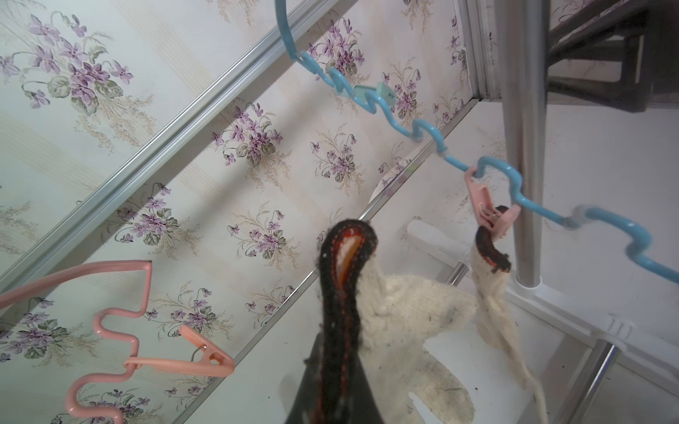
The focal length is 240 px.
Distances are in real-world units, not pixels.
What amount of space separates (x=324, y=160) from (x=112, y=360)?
1.714 feet

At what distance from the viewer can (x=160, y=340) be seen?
1.491ft

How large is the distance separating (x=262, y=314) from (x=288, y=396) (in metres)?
0.184

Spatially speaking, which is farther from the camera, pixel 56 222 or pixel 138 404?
pixel 138 404

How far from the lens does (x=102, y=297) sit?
384 millimetres

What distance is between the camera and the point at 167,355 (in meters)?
0.469

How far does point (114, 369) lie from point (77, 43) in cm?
48.7

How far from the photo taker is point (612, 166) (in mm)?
371

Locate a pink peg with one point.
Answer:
(198, 361)

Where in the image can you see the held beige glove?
(404, 316)

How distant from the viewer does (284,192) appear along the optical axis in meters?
0.504

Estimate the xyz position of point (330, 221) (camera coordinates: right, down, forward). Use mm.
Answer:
(-12, 28, 587)

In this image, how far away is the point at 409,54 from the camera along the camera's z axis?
0.539 metres

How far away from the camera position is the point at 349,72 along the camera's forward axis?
0.489 metres

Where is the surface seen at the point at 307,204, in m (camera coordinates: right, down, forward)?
(-0.064, -0.009, 0.541)

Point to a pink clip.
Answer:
(487, 209)

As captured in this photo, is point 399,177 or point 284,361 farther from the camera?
point 399,177

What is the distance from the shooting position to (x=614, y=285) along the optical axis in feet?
0.958

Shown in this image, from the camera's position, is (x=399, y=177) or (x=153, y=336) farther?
(x=399, y=177)

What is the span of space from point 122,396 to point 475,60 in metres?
1.036
